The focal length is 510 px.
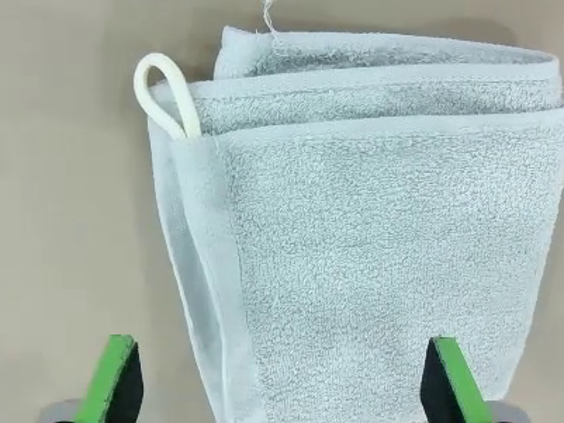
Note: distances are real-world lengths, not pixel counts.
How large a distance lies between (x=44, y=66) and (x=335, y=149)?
122 millimetres

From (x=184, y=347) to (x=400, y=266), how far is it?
115 mm

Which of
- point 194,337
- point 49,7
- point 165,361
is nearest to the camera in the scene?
point 49,7

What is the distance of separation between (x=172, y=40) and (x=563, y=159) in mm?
179

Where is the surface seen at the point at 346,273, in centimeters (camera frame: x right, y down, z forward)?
(2.8, 2.7, 22.2)

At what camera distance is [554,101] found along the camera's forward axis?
199mm

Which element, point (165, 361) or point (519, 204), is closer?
point (519, 204)

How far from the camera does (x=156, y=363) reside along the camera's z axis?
25.3cm

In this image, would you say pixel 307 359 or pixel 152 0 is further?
pixel 307 359

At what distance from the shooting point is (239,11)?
7.34 inches

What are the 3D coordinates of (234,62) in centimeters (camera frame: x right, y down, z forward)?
(-1.8, -5.6, 18.7)

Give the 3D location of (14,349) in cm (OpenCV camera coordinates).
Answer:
(-14.3, 7.5, 24.2)

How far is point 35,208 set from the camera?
21.0cm

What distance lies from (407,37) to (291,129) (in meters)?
0.061

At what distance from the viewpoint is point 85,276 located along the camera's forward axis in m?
0.227

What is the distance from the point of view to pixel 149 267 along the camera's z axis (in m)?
0.229

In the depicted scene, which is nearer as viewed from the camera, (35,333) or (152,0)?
(152,0)

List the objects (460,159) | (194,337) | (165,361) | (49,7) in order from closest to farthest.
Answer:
(49,7) < (460,159) < (194,337) < (165,361)

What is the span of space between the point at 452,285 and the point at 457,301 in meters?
0.011

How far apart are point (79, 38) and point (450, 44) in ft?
0.492

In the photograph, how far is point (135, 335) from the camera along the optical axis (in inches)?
9.62

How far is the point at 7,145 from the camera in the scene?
19.6 centimetres

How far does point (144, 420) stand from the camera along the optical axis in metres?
0.272
